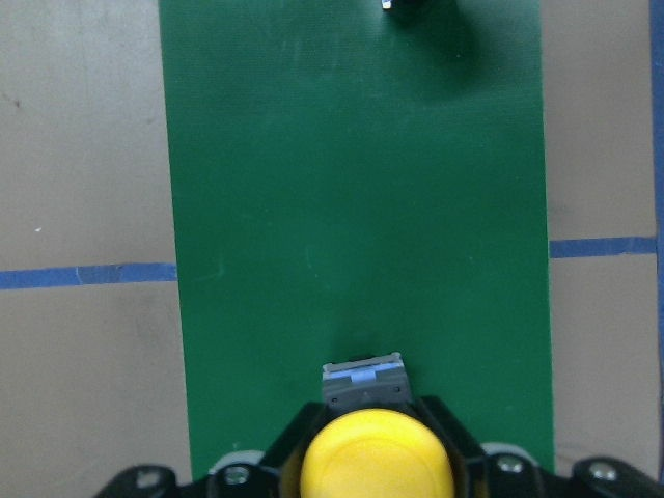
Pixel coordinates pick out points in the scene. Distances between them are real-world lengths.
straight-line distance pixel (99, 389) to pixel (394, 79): 22 centimetres
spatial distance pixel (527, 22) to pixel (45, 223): 25 centimetres
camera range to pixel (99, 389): 26 centimetres
